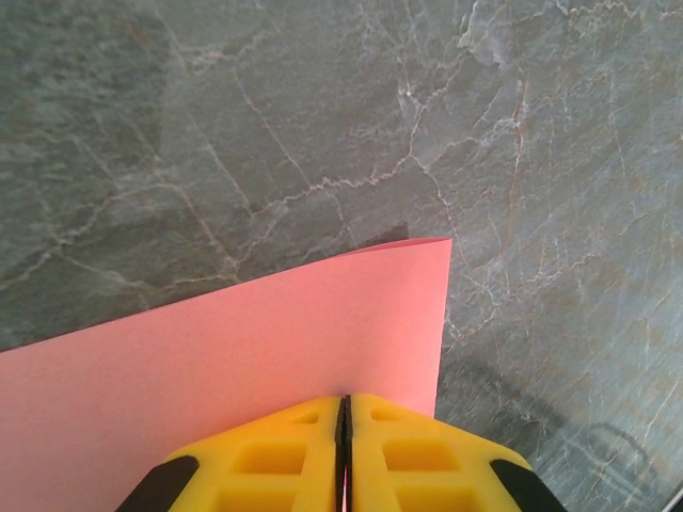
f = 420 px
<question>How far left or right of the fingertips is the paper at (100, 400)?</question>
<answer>3.6 cm left</answer>
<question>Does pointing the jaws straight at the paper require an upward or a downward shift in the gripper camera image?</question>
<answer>Up</answer>
